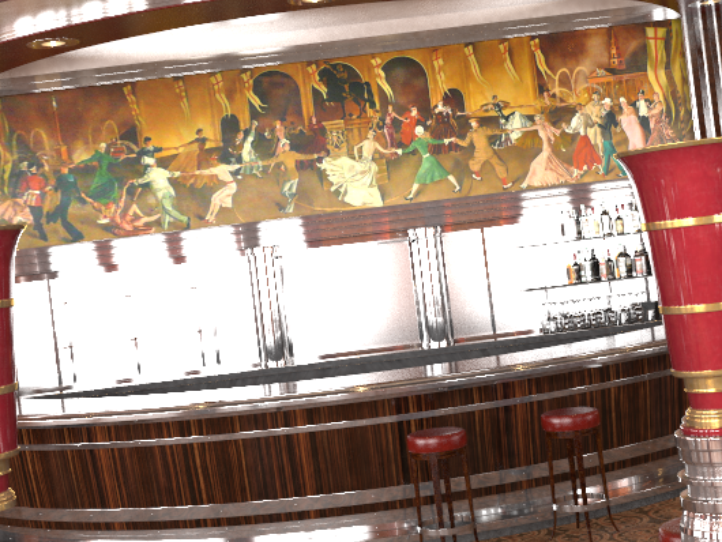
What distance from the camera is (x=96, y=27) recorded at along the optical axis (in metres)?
8.03

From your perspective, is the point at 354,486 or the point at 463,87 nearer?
the point at 354,486

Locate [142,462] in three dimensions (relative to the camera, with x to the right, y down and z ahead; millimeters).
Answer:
(-1400, 1226, 7789)

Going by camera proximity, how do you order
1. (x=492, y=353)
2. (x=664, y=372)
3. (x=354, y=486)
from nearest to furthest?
1. (x=354, y=486)
2. (x=664, y=372)
3. (x=492, y=353)

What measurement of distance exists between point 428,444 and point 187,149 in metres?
4.47

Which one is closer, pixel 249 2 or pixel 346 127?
pixel 249 2

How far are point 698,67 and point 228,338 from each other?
470 cm

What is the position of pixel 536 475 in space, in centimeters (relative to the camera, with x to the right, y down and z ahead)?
(112, 130, 771)

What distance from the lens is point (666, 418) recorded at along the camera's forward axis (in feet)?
26.7

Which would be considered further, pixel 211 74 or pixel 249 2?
pixel 211 74

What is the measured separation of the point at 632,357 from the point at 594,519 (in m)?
1.09

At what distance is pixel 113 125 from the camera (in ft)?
34.1

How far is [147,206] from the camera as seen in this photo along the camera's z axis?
10411mm

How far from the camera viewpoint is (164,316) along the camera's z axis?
10.6 metres

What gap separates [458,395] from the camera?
297 inches

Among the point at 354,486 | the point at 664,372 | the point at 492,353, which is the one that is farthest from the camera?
the point at 492,353

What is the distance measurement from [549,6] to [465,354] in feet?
10.1

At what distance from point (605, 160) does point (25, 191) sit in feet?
16.5

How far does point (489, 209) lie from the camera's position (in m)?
10.4

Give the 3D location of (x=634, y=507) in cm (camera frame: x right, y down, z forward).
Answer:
(176, 152, 780)

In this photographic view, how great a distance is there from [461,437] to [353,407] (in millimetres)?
824

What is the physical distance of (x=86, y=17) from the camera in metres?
7.84

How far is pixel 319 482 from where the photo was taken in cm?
755
